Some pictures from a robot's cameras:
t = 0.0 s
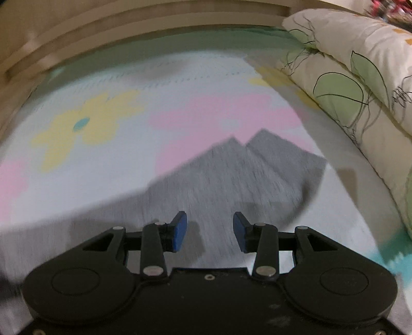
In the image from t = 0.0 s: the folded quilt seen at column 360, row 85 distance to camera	24.6 cm
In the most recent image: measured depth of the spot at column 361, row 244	17.8 cm
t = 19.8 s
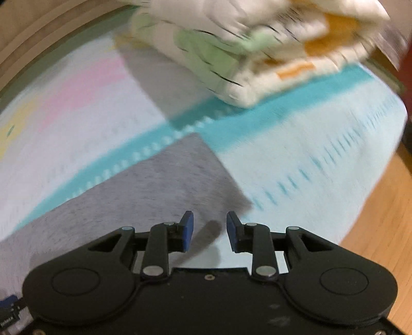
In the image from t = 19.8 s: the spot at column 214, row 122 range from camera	29.9 cm
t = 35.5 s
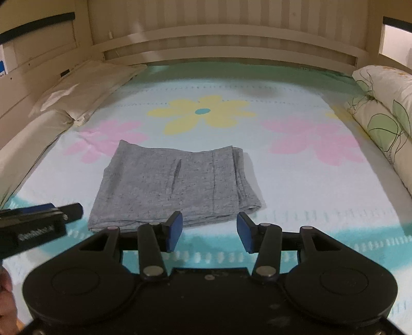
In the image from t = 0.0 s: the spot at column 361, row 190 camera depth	22.5 cm
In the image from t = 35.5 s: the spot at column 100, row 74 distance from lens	85.9 cm
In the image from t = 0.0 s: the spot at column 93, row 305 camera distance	3.4 cm
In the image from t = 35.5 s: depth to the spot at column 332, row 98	68.9 cm
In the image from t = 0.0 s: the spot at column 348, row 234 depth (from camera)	18.8 cm
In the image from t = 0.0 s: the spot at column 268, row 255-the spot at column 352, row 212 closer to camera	the spot at column 268, row 255
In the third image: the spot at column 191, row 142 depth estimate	49.6 cm
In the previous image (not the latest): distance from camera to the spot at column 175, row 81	33.3 cm
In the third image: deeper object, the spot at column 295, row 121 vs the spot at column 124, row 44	the spot at column 124, row 44
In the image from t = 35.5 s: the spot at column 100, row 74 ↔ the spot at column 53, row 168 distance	67.8 cm
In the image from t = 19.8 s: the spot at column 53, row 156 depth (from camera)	27.1 cm
